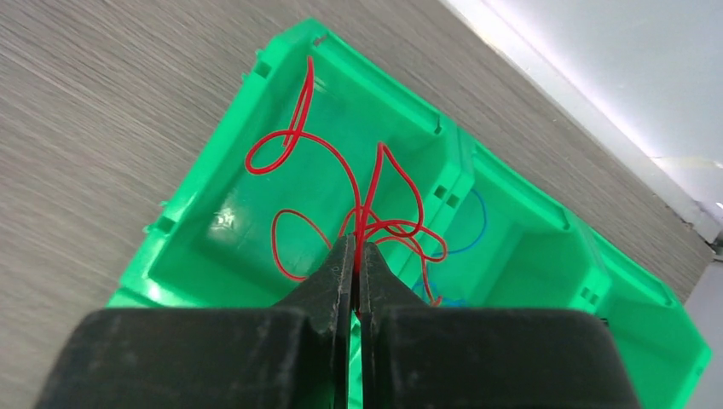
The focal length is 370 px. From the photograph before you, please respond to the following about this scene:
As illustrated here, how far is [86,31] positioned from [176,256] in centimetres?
15.3

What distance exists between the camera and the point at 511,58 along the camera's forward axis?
0.978ft

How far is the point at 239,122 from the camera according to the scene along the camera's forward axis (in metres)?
0.178

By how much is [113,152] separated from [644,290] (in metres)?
0.404

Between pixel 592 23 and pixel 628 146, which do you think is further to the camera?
pixel 628 146

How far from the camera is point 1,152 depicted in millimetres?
222

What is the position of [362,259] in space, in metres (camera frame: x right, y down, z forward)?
(0.000, 0.017, 0.118)

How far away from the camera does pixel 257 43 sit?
251 millimetres

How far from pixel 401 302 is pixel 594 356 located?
0.055 m

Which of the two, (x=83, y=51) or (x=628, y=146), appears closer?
(x=83, y=51)

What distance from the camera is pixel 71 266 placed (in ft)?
0.774

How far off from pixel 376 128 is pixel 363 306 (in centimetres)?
19.7

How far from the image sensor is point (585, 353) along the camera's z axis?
0.106ft

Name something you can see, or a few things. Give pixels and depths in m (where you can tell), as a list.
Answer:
- red cable (347, 167)
- blue cable (484, 227)
- green bin tray (213, 246): 0.252 m

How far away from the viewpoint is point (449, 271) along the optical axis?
292mm

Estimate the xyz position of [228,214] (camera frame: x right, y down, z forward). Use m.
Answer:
(-0.093, 0.006, 0.253)

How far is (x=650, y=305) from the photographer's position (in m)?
0.304

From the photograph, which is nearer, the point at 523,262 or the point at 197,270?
the point at 197,270
